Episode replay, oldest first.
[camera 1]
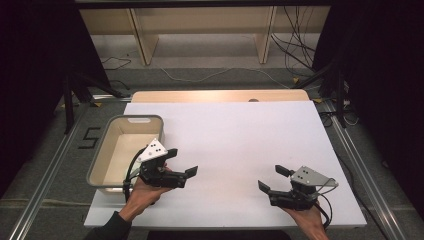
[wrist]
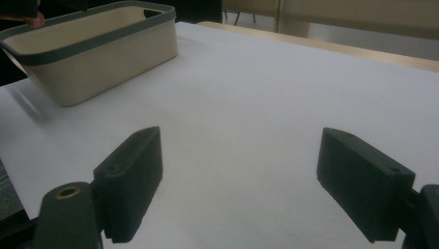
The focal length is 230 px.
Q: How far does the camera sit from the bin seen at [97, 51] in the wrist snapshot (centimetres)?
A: 34.5
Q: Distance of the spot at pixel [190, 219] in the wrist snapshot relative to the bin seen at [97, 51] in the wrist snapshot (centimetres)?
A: 29.4
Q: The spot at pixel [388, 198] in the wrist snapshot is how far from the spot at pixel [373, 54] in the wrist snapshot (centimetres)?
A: 51.0
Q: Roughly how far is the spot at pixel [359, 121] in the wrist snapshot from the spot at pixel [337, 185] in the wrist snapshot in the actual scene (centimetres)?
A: 23.8
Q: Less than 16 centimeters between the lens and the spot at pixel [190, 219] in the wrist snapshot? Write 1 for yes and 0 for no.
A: 0
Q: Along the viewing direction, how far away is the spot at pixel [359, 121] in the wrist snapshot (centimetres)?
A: 27.8
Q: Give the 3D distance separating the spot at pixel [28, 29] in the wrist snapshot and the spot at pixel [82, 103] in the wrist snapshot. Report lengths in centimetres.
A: 18.9
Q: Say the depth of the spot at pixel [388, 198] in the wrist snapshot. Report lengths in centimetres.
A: 6.1
